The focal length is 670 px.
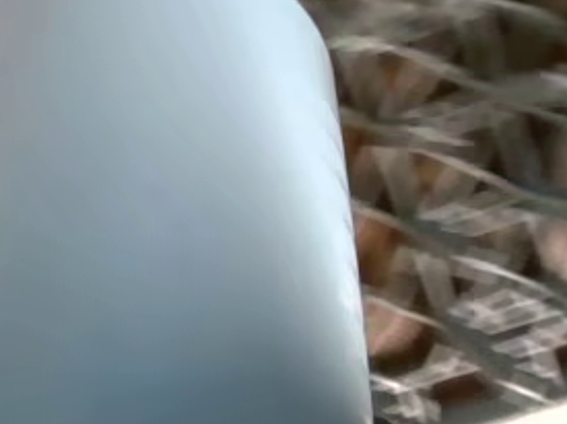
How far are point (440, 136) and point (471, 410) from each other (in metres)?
0.142

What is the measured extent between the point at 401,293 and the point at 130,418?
0.307m

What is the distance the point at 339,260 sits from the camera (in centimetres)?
9.1

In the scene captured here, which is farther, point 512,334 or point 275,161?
point 512,334

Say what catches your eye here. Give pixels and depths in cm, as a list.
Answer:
- light blue cup (143, 250): 7.3 cm

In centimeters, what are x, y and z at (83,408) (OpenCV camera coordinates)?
(-2.0, 2.0, 6.6)

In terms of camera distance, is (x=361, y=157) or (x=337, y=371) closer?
(x=337, y=371)

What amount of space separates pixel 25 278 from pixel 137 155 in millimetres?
19

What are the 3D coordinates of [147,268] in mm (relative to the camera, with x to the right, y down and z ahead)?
(-15, 6, 72)

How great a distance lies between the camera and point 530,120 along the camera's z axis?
0.351 m

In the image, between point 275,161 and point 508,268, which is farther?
point 508,268

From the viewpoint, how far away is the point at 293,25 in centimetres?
10.4

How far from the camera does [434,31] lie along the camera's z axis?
1.114 ft

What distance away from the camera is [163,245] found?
7.4 centimetres

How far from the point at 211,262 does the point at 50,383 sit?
0.072ft

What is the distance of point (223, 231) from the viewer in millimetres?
78

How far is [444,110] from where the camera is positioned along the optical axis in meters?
0.345

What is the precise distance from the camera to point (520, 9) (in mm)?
341
